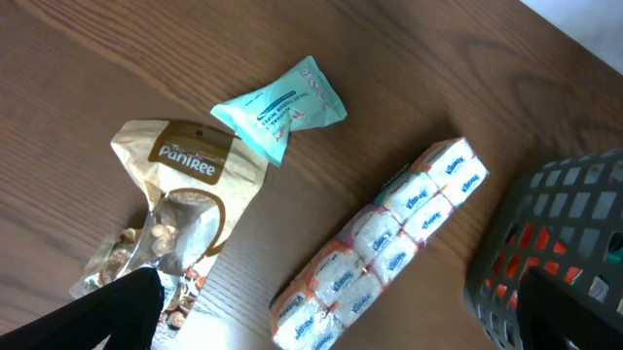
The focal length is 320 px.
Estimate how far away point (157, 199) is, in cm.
29.8
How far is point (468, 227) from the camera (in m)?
0.399
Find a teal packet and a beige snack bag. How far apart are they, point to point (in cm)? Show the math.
Teal packet: pixel (295, 105), depth: about 32.6 cm
Beige snack bag: pixel (196, 170), depth: about 31.0 cm
Difference in the image plane: about 11.8 cm
Depth difference = 32.6 - 31.0 = 1.6 cm
Distance = sqrt(difference in the image plane^2 + depth difference^2) = sqrt(11.8^2 + 1.6^2) = 11.9 cm
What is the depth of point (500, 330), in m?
0.308
